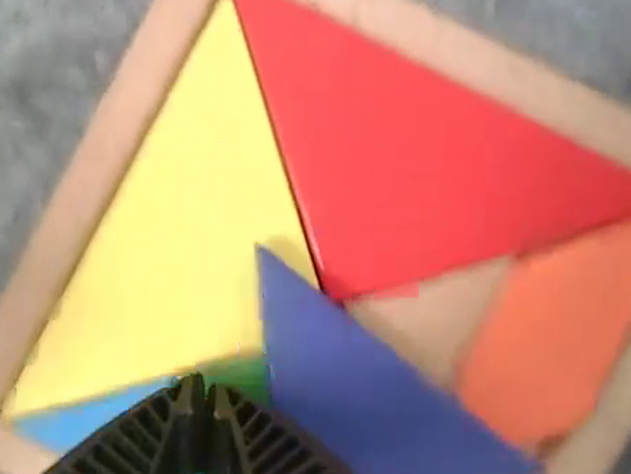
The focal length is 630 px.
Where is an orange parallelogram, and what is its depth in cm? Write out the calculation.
Pixel: (554, 332)
Endpoints: (499, 432), (607, 227)
Size in the image = sqrt((607 - 499)^2 + (432 - 227)^2) = 232 px
Actual size ≈ 4.4 cm
Depth = focal length * actual size / size in the image = 630 * 4.4 / 232 = 11.9 cm
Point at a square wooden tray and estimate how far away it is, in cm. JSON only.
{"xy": [74, 199], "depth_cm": 12.8}
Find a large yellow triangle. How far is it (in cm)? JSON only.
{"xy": [172, 242], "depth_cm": 12.6}
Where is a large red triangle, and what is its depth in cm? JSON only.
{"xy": [408, 144], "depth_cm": 12.1}
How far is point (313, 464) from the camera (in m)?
0.099
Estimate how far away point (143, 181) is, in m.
0.126
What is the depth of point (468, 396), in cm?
12.3
